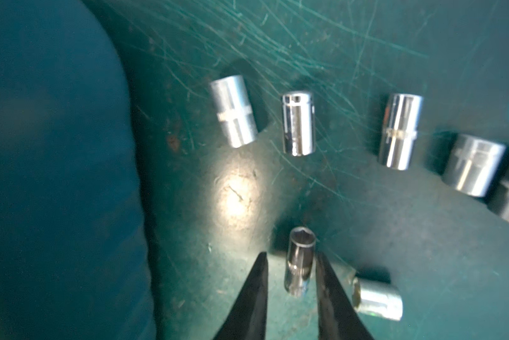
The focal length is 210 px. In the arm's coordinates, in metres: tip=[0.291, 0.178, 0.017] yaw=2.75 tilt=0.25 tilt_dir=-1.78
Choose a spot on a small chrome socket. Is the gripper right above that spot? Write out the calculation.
Small chrome socket: at (300, 261)
Where the gripper would land: (286, 273)
Offset right in the image ≈ 0.006 m
Offset up in the image ≈ 0.009 m
Image right, in the arm's axes = (cos(yaw), sin(yaw)) = (cos(2.75), sin(2.75)) = (-0.924, 0.382)
Image up, in the arm's axes = (-sin(yaw), cos(yaw)) = (-0.382, -0.924)
Move = offset right × image right + offset up × image up = 0.006 × (-0.924, 0.382) + 0.009 × (-0.382, -0.924) = (-0.009, -0.006) m
New position = tip + move = (0.291, 0.178) + (-0.009, -0.006) = (0.282, 0.172) m
Distance to move = √((-0.009)² + (-0.006)²) = 0.011 m
Lined up (within 0.02 m)? 0.011 < 0.02, so yes
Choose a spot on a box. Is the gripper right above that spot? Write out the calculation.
Box: at (49, 132)
Where the gripper would land: (286, 273)
Offset right in the image ≈ -0.060 m
Offset up in the image ≈ 0.063 m
Image right, in the arm's axes = (cos(yaw), sin(yaw)) = (cos(2.75), sin(2.75)) = (-0.924, 0.382)
Image up, in the arm's axes = (-sin(yaw), cos(yaw)) = (-0.382, -0.924)
Move = offset right × image right + offset up × image up = -0.060 × (-0.924, 0.382) + 0.063 × (-0.382, -0.924) = (0.031, -0.081) m
New position = tip + move = (0.291, 0.178) + (0.031, -0.081) = (0.322, 0.097) m
Distance to move = √(0.031² + (-0.081)²) = 0.087 m
Lined up (within 0.02 m)? 0.087 ≥ 0.02, so no
